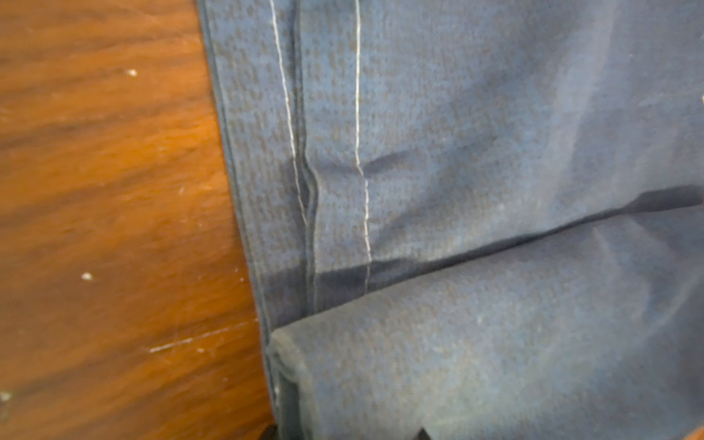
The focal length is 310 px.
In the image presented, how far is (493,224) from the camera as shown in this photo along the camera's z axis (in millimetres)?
102

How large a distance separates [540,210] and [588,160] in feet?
0.105

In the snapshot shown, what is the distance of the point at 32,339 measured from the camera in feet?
0.219

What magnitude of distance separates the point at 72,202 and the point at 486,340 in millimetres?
113

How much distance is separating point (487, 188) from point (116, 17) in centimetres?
10.4

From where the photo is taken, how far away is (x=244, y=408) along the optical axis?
0.090 metres

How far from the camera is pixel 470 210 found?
9.7cm

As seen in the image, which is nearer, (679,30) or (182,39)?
(182,39)

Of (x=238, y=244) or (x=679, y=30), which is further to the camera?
(x=679, y=30)

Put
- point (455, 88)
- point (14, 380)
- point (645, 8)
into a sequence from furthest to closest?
point (645, 8) > point (455, 88) > point (14, 380)

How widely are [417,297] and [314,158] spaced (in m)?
0.046

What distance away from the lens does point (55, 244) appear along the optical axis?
6.7cm

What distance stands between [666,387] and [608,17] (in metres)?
0.144

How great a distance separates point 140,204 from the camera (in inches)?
2.92

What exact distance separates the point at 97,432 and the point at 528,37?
160 mm

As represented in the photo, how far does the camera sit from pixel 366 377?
0.073 m

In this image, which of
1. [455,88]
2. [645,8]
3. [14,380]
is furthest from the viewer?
[645,8]

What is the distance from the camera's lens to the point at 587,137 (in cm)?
12.4

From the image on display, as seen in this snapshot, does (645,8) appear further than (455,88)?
Yes

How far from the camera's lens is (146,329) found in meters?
0.077

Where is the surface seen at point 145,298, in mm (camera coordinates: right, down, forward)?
(-52, 19, 76)

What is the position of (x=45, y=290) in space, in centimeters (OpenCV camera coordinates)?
(-7.0, 1.5, 6.7)

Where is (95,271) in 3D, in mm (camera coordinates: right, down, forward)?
(-61, 11, 71)
